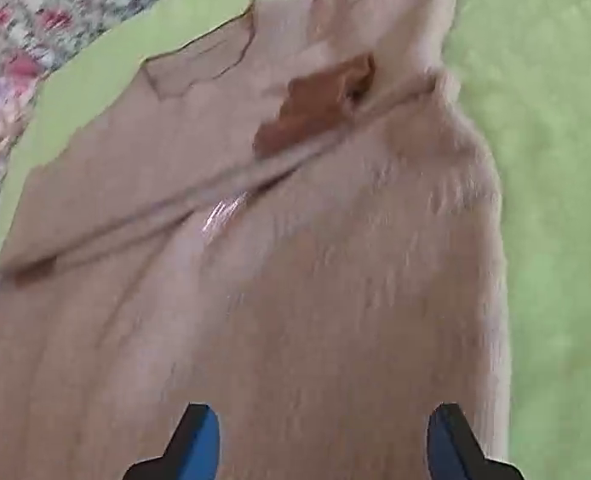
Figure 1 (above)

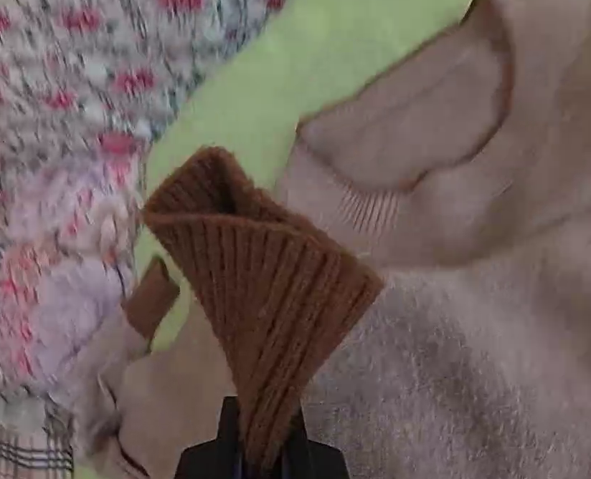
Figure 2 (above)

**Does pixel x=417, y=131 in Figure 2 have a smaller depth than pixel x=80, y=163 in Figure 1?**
yes

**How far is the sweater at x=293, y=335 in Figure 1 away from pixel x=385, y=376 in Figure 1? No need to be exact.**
6 cm

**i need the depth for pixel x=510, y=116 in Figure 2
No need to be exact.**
18 cm

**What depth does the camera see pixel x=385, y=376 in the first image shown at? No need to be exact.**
17 cm

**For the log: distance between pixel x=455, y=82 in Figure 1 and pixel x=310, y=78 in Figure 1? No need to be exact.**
13 cm

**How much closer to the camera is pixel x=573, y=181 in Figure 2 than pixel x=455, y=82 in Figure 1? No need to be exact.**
11 cm

